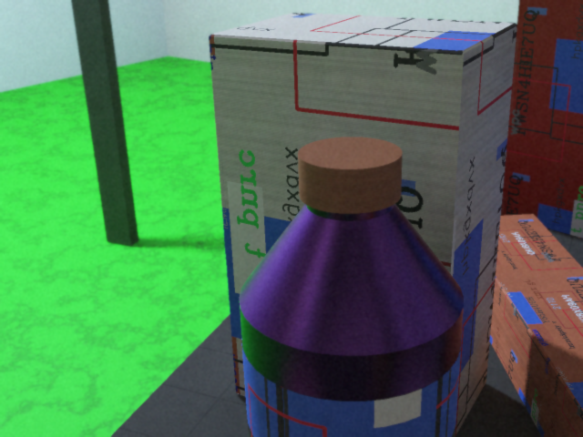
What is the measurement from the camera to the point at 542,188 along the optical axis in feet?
1.679

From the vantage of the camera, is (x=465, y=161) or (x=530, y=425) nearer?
(x=465, y=161)

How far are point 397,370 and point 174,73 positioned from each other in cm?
402.8

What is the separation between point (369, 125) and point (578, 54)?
263mm

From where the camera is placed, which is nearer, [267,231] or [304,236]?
[304,236]

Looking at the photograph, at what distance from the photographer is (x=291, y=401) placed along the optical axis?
209mm

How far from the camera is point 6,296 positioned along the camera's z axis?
1.749 meters

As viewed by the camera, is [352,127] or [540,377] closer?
[352,127]

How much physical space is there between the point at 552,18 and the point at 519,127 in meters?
0.077

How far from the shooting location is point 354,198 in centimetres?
20.0

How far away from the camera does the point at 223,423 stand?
1.099 feet

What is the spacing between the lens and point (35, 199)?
233.6 centimetres

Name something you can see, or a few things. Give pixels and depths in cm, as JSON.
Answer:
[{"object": "bottle", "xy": [351, 309], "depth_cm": 19.9}]

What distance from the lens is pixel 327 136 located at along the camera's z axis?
0.275 metres

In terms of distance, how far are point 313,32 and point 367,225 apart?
0.108m

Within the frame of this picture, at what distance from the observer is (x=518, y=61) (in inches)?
19.50

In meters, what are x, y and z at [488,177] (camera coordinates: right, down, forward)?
(0.079, -0.016, 0.292)

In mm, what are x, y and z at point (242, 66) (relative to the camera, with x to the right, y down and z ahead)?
(-19, -59, 284)
